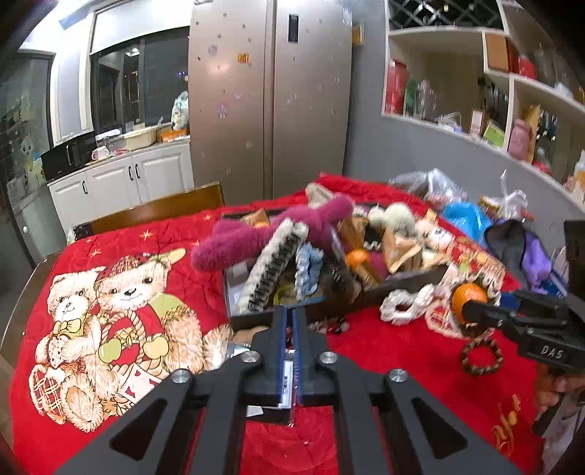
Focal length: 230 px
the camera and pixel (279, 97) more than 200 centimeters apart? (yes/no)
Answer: no
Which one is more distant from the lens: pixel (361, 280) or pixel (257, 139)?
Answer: pixel (257, 139)
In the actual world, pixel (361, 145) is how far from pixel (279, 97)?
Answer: approximately 55.3 centimeters
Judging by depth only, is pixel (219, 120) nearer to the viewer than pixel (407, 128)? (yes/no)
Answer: no
